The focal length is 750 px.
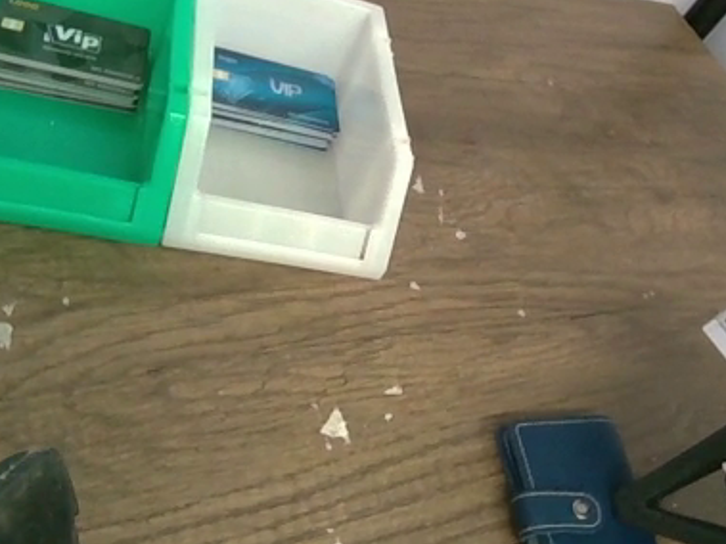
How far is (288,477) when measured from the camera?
0.363 metres

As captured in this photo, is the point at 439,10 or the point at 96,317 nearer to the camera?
the point at 96,317

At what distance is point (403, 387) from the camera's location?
1.365 feet

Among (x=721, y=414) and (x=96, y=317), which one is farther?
(x=721, y=414)

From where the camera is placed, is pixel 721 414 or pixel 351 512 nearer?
pixel 351 512

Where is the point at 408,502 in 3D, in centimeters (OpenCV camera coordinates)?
(2.3, 11.4, 37.9)

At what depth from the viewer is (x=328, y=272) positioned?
1.450 ft

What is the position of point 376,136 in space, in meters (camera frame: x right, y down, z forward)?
(0.008, -0.078, 0.432)

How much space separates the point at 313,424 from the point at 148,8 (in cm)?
27.1

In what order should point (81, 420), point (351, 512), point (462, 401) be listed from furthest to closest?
point (462, 401) > point (351, 512) > point (81, 420)

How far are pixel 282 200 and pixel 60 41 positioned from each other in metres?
0.158

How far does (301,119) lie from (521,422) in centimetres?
23.0

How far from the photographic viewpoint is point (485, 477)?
40.4 cm

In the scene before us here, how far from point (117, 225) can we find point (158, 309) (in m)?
0.048

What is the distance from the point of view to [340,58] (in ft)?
1.645

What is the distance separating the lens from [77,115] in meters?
0.438

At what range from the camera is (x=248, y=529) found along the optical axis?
34.2 cm

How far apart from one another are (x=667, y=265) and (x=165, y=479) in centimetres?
41.0

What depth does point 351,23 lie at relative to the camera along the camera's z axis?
480 millimetres

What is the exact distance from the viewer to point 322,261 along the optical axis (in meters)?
0.409

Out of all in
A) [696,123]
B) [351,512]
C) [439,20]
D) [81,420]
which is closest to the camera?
[81,420]

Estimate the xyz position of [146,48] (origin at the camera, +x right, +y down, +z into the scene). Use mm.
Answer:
(-132, -137, 458)

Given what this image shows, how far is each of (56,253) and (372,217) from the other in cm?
16.4
